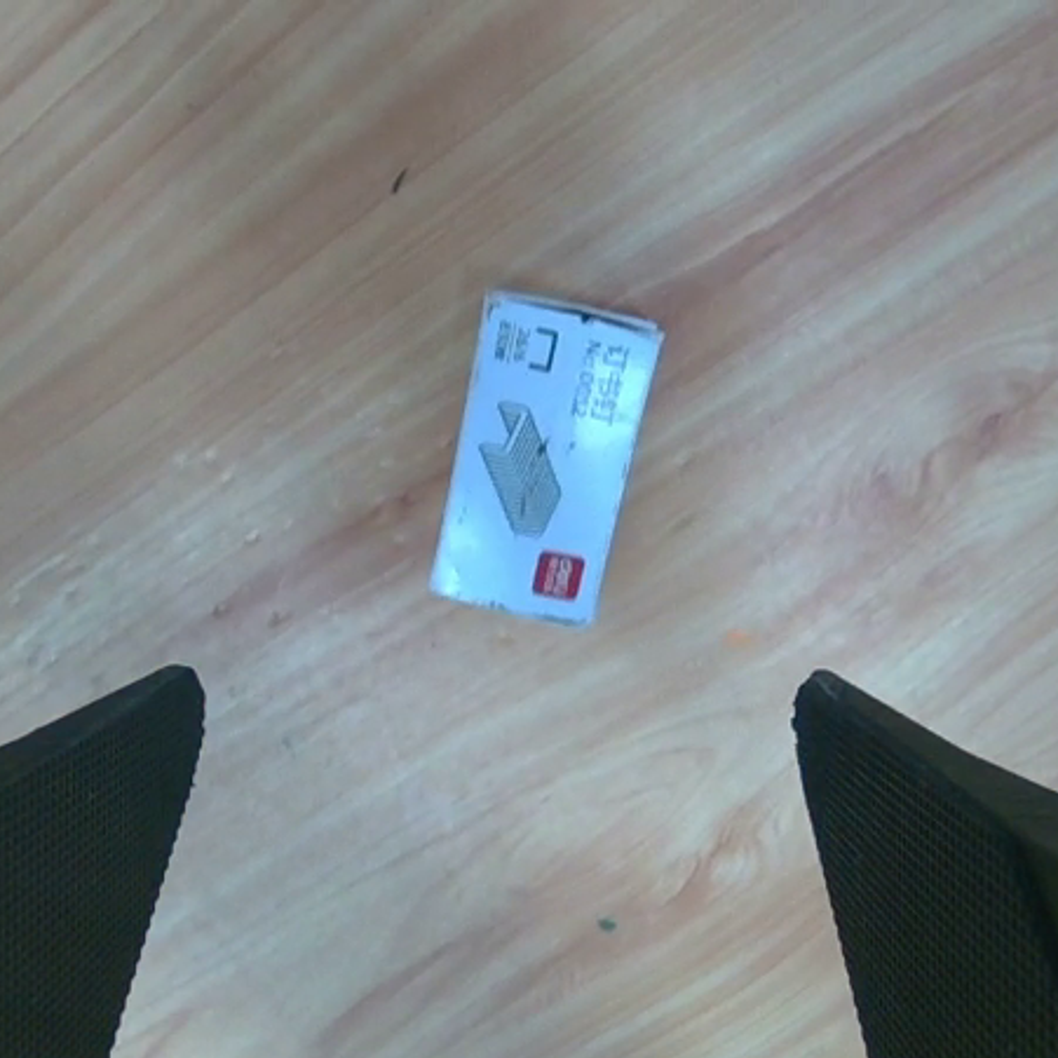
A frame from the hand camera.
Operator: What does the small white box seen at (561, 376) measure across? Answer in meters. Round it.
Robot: 0.03 meters
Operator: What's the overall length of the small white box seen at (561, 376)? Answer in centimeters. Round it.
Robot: 6 centimeters
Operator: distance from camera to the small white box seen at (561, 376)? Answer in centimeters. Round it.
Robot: 17 centimeters
